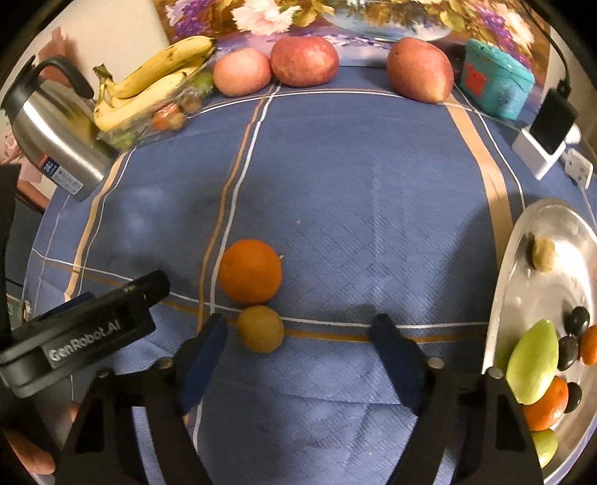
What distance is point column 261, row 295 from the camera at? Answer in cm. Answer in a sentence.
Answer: The scene depth at point column 261, row 295 is 11.6 cm.
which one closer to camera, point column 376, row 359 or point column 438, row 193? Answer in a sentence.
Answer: Of point column 376, row 359 and point column 438, row 193, the camera is closer to point column 376, row 359.
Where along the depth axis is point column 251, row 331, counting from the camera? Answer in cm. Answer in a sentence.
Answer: Point column 251, row 331 lies at roughly 11.0 cm from the camera.
